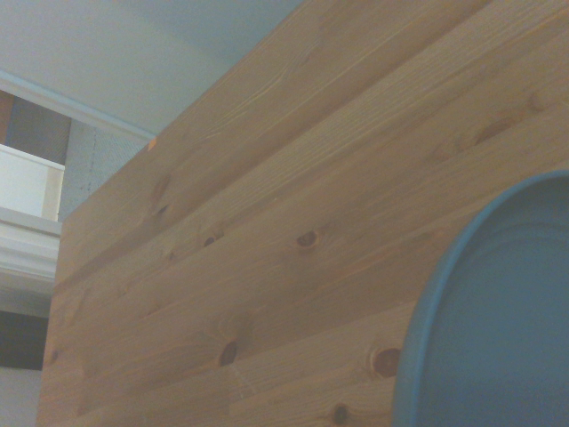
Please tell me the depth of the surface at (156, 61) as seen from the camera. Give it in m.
1.069 meters.
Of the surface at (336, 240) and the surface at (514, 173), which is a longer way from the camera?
The surface at (336, 240).
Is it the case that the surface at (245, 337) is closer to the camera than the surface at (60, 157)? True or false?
True.
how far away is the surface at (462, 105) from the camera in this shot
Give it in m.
0.393 meters.
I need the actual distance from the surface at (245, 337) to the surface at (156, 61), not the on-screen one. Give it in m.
0.735 meters.
